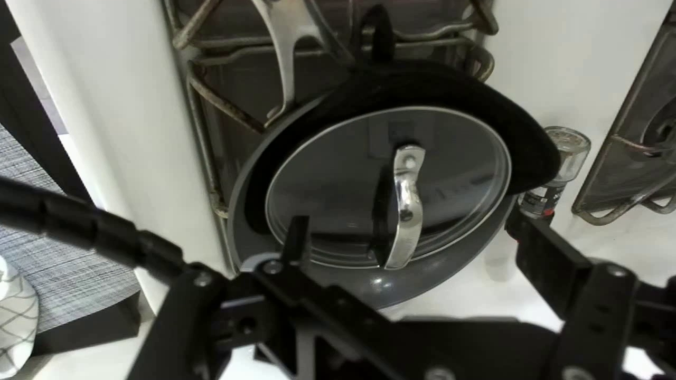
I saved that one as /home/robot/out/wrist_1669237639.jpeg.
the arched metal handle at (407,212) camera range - 230 mm
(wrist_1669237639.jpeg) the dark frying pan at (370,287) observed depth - 316 mm
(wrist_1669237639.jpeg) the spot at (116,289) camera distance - 553 mm
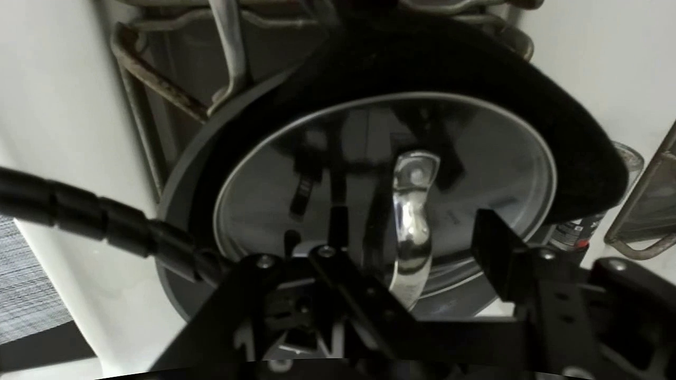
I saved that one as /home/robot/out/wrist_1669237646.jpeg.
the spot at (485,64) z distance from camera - 133 mm
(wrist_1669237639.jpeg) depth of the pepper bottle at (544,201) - 368 mm
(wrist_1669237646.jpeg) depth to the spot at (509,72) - 138 mm
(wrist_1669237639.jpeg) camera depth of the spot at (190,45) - 241 mm
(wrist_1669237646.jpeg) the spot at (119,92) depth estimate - 198 mm
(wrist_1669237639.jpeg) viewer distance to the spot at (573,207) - 445 mm
